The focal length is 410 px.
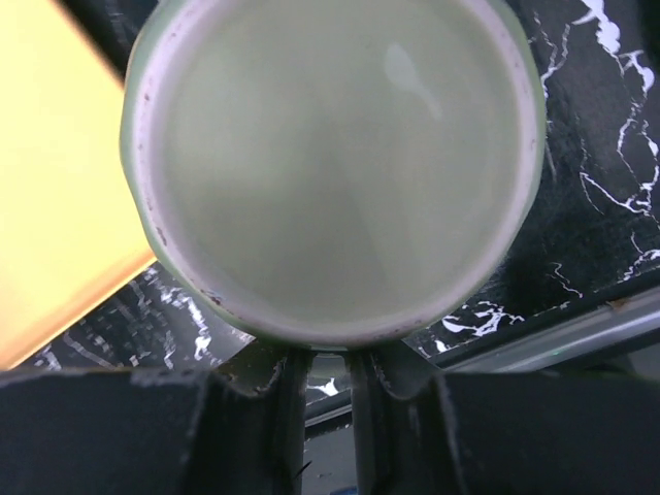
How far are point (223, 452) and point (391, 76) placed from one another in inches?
2.40

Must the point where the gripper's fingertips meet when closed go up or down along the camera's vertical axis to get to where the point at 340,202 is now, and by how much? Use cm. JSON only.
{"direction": "up", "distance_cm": 2.8}

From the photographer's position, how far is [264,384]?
7.2cm

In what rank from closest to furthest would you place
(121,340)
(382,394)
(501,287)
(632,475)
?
1. (632,475)
2. (382,394)
3. (501,287)
4. (121,340)

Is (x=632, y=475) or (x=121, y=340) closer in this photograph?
(x=632, y=475)

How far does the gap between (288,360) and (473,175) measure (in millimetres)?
54

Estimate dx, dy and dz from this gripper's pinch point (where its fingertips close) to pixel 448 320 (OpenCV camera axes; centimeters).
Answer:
(7.2, 2.2, 9.8)

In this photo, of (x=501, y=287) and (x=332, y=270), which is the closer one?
(x=332, y=270)

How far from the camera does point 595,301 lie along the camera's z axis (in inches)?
8.95

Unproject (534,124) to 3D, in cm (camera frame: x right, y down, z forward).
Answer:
(3.6, -2.3, 7.3)

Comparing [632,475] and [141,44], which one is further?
[141,44]

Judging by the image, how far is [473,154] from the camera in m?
0.073

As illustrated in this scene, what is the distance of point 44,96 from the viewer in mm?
228

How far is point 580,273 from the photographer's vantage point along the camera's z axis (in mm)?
223

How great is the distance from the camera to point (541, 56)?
0.185 m

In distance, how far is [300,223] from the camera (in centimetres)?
7.4

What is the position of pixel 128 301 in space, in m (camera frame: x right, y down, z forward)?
(-0.144, 0.035, 0.280)

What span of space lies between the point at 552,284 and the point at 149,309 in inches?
10.21

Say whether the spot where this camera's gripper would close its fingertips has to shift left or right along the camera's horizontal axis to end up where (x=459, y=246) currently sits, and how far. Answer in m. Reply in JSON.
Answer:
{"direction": "right", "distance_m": 0.026}

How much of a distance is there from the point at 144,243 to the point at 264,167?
21.4cm

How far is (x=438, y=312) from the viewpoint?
8.2 centimetres

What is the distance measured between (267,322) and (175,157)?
3.5cm

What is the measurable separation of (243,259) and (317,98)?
0.104 ft

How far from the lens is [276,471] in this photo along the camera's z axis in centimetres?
6.7

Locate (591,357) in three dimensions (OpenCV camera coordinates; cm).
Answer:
(15.2, 6.2, 23.6)

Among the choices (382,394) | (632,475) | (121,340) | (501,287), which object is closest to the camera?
(632,475)

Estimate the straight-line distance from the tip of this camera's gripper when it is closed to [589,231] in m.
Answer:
0.154
